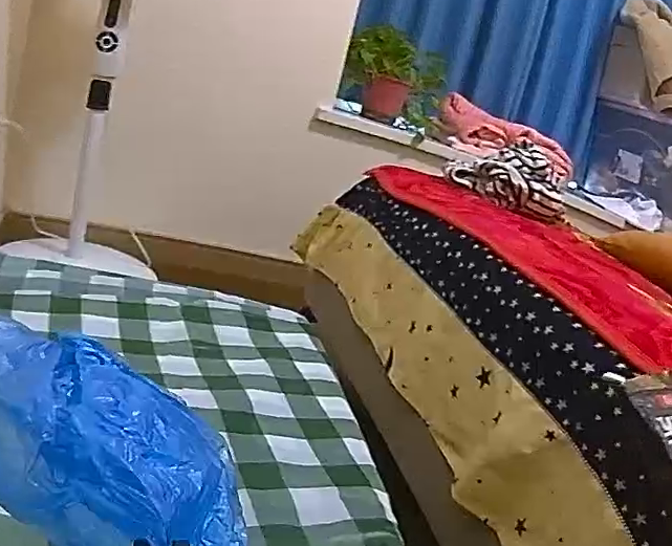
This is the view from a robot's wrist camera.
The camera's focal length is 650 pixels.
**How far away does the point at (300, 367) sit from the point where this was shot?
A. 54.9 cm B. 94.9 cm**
A

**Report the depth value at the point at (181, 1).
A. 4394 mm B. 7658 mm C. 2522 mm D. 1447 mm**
D

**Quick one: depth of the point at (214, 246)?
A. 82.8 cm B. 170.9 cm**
B

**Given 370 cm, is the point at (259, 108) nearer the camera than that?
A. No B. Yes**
B

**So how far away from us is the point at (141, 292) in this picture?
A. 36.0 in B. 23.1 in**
B

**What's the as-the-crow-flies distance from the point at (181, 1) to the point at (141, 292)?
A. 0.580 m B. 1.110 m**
B

